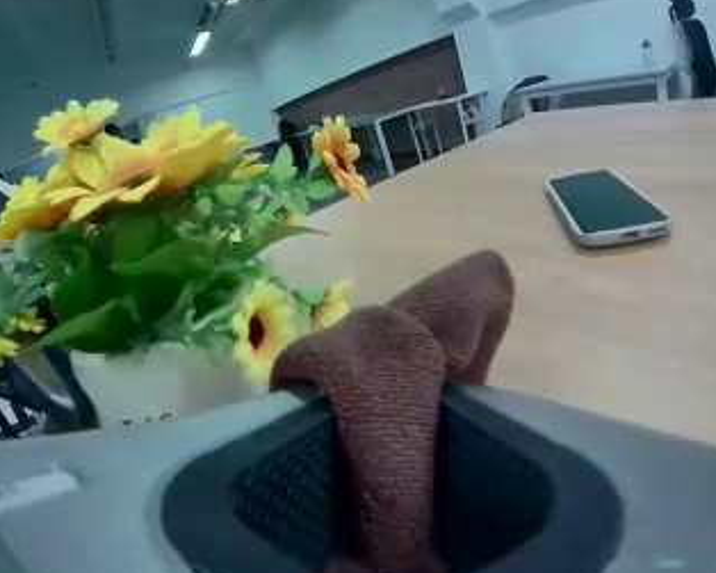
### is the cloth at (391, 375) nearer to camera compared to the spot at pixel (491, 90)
Yep

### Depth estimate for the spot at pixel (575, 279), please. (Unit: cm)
Looks like 21.6 centimeters.

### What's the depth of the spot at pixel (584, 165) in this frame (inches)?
Close to 15.1 inches.

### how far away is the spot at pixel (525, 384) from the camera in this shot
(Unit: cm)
About 16.8 centimeters.

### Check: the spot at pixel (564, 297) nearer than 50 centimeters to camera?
Yep

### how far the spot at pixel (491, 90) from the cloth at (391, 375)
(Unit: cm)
approx 360.3 centimeters

